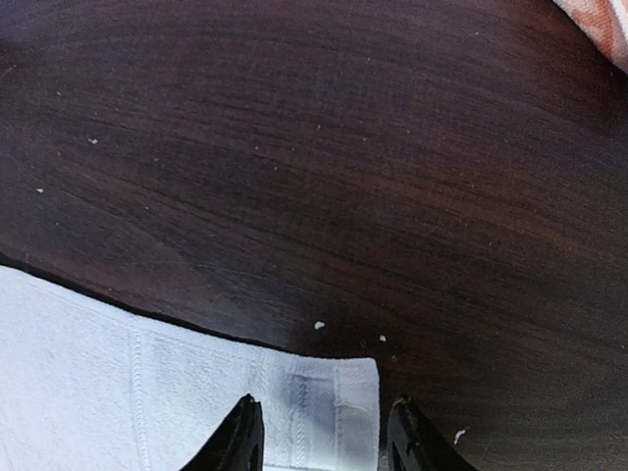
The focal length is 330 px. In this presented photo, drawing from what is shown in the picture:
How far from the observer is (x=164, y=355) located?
0.373 feet

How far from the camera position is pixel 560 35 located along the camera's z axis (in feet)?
0.322

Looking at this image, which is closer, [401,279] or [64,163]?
[401,279]

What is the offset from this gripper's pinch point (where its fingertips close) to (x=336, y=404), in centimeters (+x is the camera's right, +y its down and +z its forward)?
(0.4, 0.4, 1.2)

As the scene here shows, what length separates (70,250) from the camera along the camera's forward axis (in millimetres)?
126

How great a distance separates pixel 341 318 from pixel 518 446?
88 millimetres

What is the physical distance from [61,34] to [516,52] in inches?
9.94

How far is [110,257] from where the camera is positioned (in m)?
0.122

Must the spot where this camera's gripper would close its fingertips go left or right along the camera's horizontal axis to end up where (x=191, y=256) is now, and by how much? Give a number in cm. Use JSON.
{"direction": "left", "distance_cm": 4.8}

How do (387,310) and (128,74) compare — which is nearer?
(387,310)

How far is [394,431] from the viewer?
0.086 metres

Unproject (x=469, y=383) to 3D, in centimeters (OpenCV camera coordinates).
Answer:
(5.2, 5.1, 9.8)

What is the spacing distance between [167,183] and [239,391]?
0.083 metres

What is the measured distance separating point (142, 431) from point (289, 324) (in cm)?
8.6

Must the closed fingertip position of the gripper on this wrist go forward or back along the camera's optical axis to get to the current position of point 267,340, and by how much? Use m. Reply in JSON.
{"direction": "forward", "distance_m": 0.018}

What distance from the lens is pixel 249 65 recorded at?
0.117 metres

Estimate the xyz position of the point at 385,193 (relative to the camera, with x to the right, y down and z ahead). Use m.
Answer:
(0.022, -0.013, 0.107)

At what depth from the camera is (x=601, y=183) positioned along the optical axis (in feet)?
0.308

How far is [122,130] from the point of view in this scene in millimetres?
125

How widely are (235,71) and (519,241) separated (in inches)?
4.81

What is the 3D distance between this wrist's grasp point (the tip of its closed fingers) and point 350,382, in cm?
1.6

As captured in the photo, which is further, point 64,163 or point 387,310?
point 64,163

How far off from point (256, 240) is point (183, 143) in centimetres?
5.0

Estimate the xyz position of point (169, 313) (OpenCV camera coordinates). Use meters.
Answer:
(-0.057, 0.031, 0.116)

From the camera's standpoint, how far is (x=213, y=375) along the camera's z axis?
11.1 centimetres
